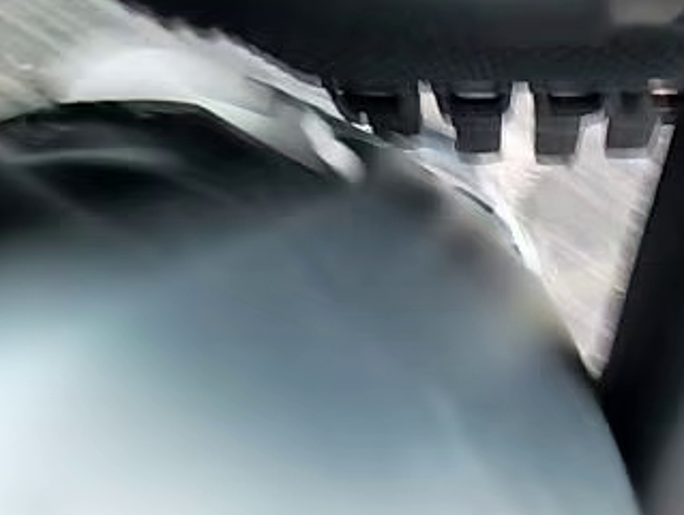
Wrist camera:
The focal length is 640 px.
[INFO] distance from camera to the spot at column 429, row 286: 87 mm
[INFO] distance from camera to the spot at column 530, row 385: 79 mm
[INFO] distance from camera to the spot at column 329, row 443: 62 mm
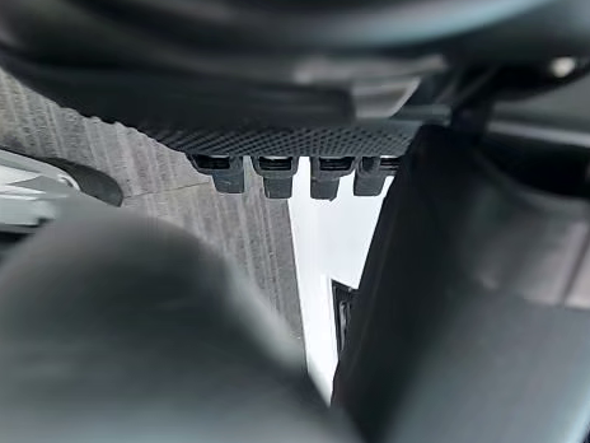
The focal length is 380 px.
[INFO] distance from camera to the spot at column 88, row 309: 86 mm
[INFO] distance from camera to the spot at column 8, row 316: 78 mm
[INFO] distance from camera to the spot at column 24, row 103: 528 mm
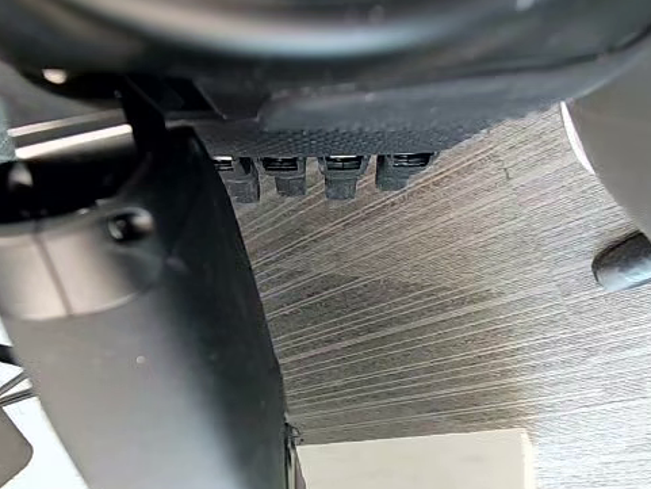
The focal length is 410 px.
[INFO] distance from camera to the spot at column 215, row 83: 55 mm
[INFO] distance from camera to the spot at column 385, row 270: 804 mm
[INFO] distance from camera to the spot at column 616, row 310: 673 mm
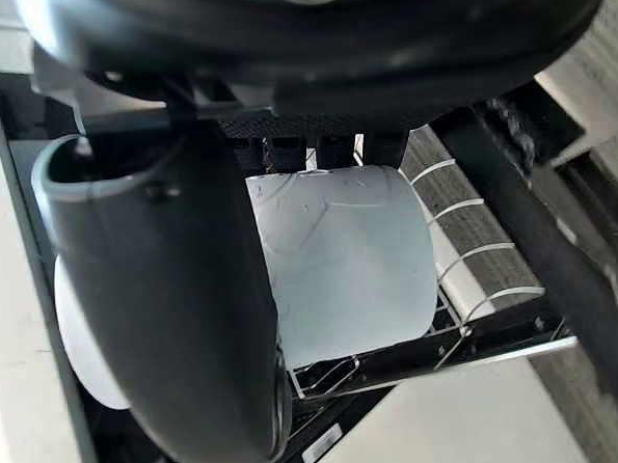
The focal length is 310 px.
[INFO] distance from camera to the spot at column 284, row 416: 81 mm
[INFO] distance from camera to the spot at column 326, row 220: 99 mm
[INFO] distance from camera to the spot at column 602, row 274: 114 mm
